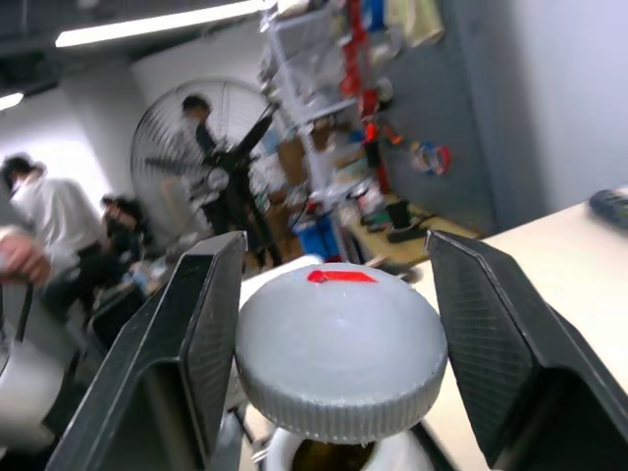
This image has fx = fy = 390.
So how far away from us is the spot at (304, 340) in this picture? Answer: Around 84 millimeters.
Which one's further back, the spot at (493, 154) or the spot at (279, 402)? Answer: The spot at (493, 154).
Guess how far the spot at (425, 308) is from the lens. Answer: Around 95 millimeters.
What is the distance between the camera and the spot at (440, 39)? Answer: Around 938 millimeters.
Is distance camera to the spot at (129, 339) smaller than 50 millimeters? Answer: No.
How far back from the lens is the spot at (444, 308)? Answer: Around 93 millimeters.
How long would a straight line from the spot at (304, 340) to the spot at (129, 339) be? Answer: Around 36 millimeters.
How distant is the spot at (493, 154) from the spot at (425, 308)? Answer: Around 971 millimeters.
